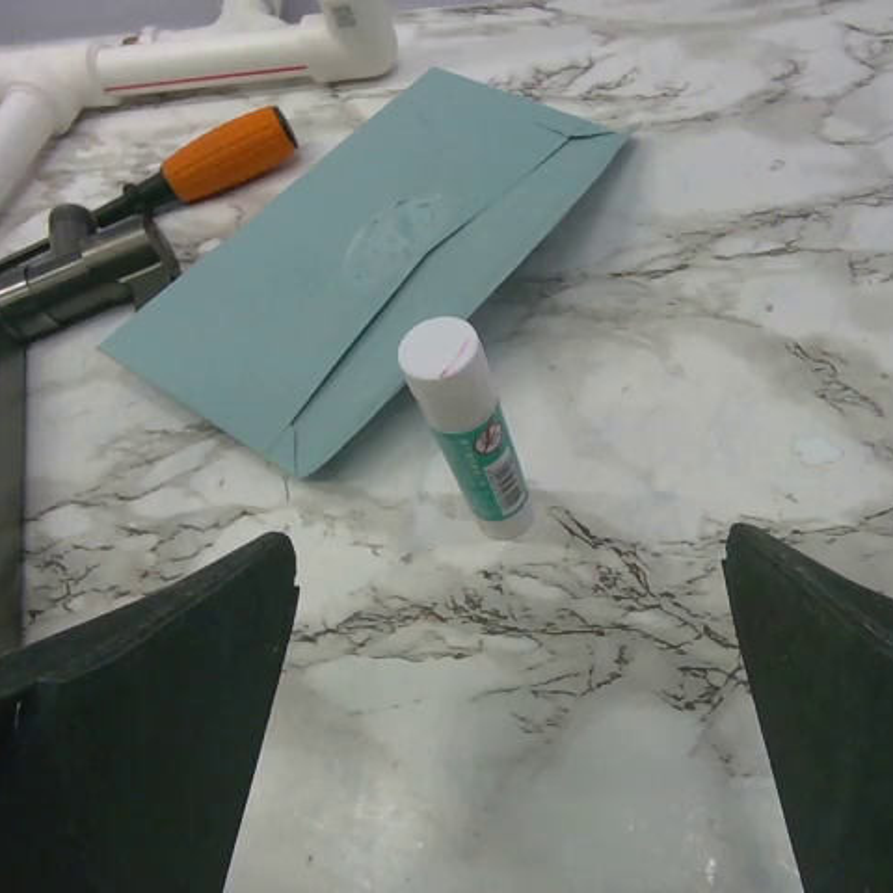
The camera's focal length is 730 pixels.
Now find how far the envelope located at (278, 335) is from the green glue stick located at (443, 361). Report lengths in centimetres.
14.1 cm.
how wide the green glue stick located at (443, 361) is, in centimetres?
1.8 cm.
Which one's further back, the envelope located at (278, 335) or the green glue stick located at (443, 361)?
The envelope.
